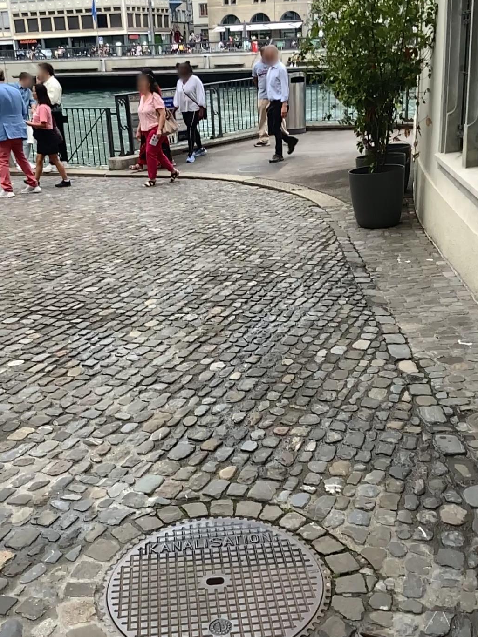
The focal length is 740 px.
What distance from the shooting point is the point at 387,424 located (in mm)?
3390

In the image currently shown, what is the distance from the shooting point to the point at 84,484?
2.98 m

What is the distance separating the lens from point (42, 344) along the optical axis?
14.8 feet

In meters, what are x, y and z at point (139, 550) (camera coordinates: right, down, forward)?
(-0.34, 0.80, 2.55)

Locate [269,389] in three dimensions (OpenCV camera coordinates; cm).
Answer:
(16, 37, 382)

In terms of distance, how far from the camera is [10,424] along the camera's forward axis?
350cm

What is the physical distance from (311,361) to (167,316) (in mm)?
1218

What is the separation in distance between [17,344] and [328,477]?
2.35 m

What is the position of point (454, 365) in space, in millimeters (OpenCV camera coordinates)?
(1161, 252, 3999)

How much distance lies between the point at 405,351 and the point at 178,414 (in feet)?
4.69

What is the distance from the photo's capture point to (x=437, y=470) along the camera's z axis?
298 cm

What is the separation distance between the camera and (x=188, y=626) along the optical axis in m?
2.18

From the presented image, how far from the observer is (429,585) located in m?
2.32

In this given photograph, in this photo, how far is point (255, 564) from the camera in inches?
97.1

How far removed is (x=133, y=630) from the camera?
7.13 ft
